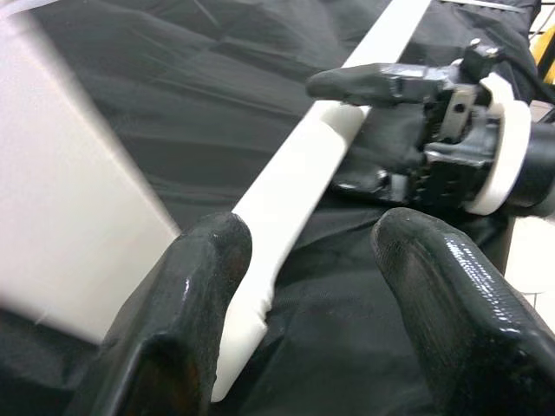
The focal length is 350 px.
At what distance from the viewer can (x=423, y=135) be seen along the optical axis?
0.203 metres

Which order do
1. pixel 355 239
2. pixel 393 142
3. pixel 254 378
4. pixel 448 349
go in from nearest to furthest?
pixel 448 349 < pixel 254 378 < pixel 355 239 < pixel 393 142

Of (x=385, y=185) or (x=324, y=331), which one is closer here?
(x=324, y=331)

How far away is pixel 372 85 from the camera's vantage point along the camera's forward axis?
0.627 ft

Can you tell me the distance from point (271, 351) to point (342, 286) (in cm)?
5.0

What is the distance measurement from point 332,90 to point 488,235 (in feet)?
0.444

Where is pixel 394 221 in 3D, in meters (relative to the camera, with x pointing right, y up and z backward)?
(0.029, -0.003, -0.090)

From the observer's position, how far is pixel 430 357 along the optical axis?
2.73 inches

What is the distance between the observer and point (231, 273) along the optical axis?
0.278 ft

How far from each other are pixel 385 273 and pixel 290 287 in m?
0.095

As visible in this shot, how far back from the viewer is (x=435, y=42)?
0.376 metres

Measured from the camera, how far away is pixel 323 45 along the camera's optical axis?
345 mm

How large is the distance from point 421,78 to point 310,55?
17.8cm

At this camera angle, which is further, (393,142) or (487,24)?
(487,24)

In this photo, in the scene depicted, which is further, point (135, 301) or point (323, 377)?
point (323, 377)

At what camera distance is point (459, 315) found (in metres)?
0.061

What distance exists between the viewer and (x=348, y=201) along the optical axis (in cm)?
22.3

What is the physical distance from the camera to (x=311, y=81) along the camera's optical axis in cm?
20.9

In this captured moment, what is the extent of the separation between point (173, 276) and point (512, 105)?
0.643 feet

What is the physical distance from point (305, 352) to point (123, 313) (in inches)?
4.67

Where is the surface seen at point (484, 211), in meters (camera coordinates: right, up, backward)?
(0.115, -0.001, -0.195)

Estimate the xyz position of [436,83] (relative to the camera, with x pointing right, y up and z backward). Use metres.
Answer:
(0.081, 0.064, -0.180)

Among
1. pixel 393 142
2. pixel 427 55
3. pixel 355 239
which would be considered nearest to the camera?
pixel 355 239
